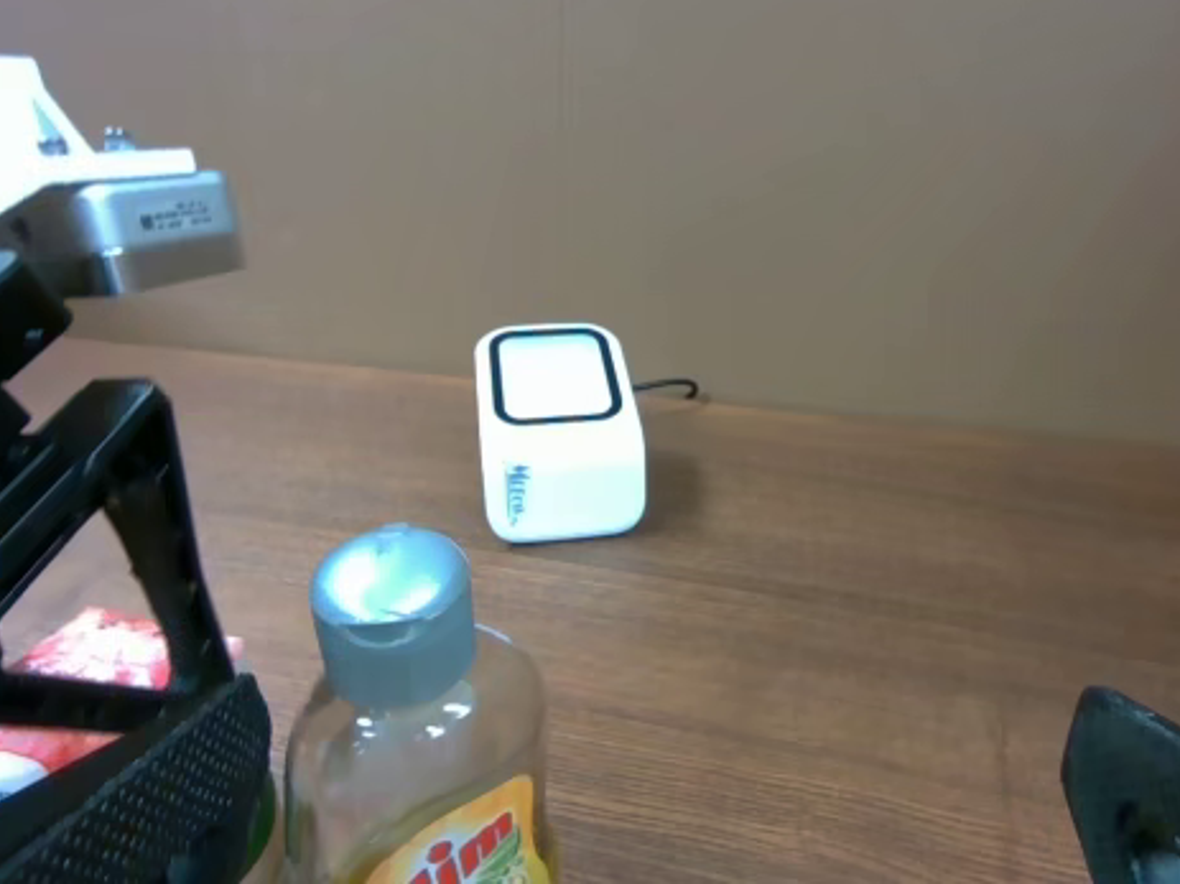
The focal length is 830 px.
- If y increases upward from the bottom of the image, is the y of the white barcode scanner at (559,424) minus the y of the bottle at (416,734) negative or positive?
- Positive
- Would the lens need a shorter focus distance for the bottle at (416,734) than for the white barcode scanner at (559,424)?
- Yes
